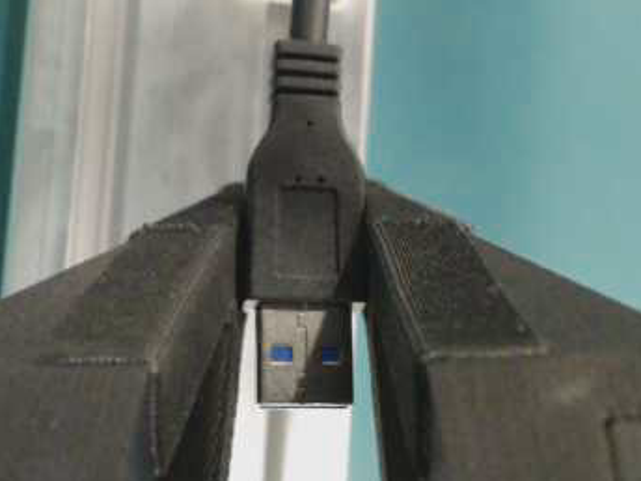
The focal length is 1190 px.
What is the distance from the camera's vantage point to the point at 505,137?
9.01 inches

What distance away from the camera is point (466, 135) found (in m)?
0.228

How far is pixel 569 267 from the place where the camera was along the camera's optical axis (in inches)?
9.00

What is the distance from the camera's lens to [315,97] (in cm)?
15.9

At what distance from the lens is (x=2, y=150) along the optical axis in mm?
219

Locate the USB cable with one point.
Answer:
[306, 211]

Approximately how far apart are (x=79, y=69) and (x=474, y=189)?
0.078 m

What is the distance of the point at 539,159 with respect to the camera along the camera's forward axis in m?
0.229

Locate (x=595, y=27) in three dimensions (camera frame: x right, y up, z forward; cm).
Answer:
(5.4, 4.2, 23.1)

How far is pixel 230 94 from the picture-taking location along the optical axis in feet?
0.658

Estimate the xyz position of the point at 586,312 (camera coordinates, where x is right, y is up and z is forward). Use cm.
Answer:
(2.2, -0.6, 9.8)

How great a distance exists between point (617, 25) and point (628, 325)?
0.150m

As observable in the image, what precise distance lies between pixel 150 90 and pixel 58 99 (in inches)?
0.60

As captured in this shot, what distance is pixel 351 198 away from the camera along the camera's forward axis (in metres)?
0.155

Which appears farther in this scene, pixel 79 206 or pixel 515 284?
pixel 79 206

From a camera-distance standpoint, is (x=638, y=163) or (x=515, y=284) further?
(x=638, y=163)

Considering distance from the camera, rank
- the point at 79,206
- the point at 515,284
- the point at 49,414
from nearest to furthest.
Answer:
the point at 49,414, the point at 515,284, the point at 79,206
